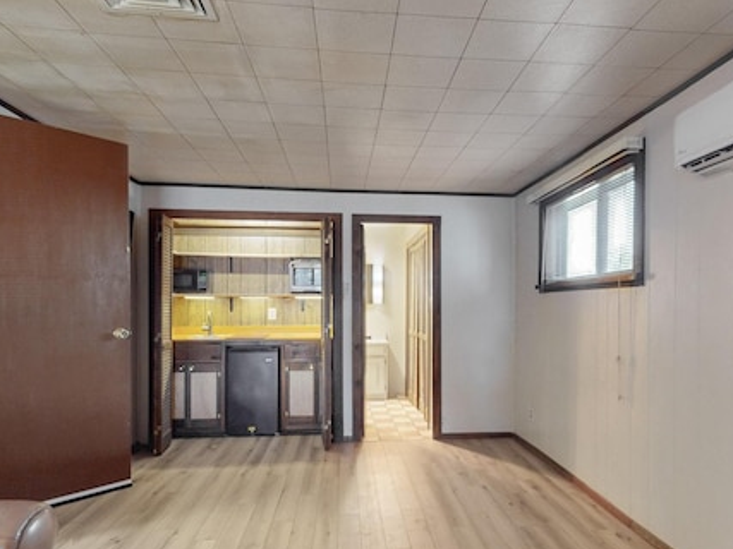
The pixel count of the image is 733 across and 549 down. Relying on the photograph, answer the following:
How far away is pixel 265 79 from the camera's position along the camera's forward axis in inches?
84.5

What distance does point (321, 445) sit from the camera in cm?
380

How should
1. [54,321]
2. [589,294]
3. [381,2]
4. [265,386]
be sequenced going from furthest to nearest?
1. [265,386]
2. [589,294]
3. [54,321]
4. [381,2]

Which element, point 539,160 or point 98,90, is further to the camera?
point 539,160

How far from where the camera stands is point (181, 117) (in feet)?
8.48

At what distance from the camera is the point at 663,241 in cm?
232

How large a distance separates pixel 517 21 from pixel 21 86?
2355 millimetres

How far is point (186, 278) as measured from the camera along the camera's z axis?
4414 millimetres

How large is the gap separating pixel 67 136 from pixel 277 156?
1263mm

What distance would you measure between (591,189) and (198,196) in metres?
3.13

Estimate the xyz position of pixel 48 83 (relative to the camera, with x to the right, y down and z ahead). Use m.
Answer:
(-1.57, -0.93, 2.23)

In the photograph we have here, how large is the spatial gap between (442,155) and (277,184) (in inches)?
59.2

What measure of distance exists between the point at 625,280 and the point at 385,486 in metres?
1.98

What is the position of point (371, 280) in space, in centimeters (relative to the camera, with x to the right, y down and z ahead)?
(6, 11, 615)

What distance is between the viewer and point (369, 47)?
1.89 meters

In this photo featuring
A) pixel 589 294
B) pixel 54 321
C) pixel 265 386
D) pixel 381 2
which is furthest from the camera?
pixel 265 386

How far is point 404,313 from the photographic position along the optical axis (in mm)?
6055

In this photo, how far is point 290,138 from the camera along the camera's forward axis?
2869mm

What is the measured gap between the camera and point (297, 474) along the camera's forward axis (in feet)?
10.3

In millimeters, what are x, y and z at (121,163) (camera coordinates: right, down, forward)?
(-1542, -680, 2804)

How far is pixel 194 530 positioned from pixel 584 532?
2124mm

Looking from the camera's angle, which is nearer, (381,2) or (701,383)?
(381,2)
